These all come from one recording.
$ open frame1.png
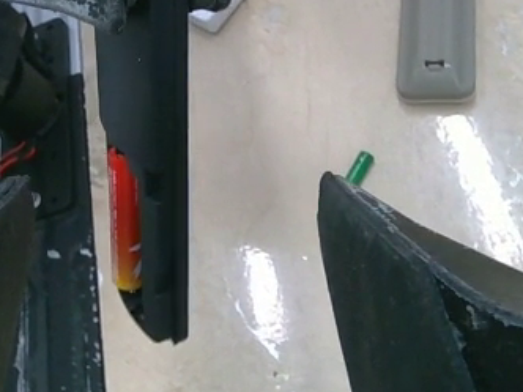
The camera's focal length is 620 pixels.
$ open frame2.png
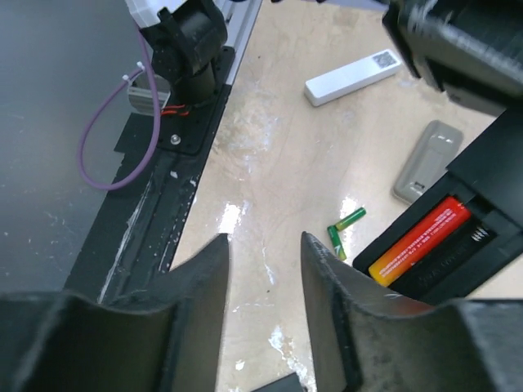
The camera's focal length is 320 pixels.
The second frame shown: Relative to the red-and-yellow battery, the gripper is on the left.
